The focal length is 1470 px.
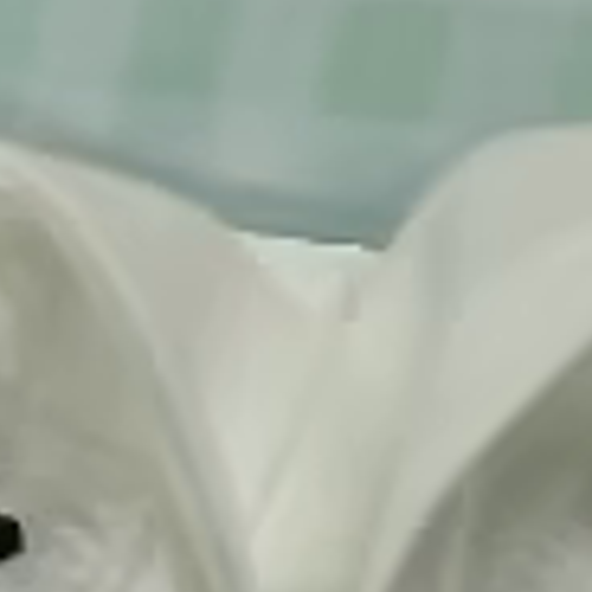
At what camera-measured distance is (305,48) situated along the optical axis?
1.652ft

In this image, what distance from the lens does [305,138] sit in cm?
49.6

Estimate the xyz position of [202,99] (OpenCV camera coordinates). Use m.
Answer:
(-0.032, -0.066, 0.515)

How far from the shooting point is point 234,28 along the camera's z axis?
51.6 cm

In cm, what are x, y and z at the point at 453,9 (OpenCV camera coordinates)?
(5.0, -8.9, 48.5)

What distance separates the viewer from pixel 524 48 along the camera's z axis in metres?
0.472

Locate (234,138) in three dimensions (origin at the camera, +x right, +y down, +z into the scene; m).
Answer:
(-0.021, -0.052, 0.507)

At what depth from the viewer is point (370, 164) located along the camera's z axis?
1.590ft

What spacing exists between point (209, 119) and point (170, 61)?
2.7 centimetres

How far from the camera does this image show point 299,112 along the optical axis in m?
0.499

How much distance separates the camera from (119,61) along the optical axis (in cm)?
53.2

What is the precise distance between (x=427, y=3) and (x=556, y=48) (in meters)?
0.046

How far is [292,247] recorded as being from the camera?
48.8cm

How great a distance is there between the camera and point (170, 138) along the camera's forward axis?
1.696ft
